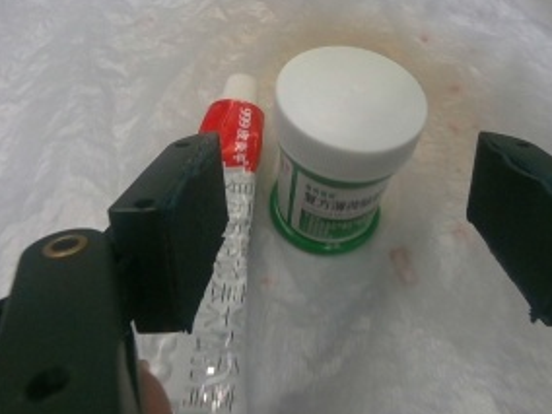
- Quick one: is the white-lidded jar under 1 centimetre wide?
(a) No (b) Yes
- a
- What's the range from the camera to the white-lidded jar?
(a) 29.1 centimetres (b) 10.6 centimetres (c) 17.6 centimetres (d) 6.4 centimetres
- b
- Along whichever side is longest, how long is the white-lidded jar?
(a) 4.0 centimetres (b) 6.3 centimetres (c) 10.0 centimetres
- b
